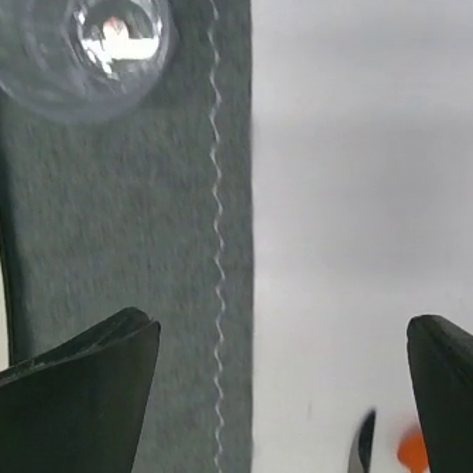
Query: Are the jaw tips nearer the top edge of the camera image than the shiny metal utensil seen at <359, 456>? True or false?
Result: true
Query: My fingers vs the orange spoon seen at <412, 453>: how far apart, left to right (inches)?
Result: right by 3.7 inches
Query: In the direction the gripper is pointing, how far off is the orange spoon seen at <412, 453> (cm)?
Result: approx. 6.7 centimetres
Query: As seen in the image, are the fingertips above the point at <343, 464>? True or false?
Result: true
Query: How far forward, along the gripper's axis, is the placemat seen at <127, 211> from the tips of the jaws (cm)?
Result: approx. 15.9 centimetres
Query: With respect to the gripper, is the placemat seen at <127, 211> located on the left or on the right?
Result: left
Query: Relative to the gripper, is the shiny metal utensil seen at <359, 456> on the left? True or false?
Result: false
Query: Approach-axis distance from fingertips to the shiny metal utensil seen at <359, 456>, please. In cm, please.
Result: approx. 6.6 centimetres
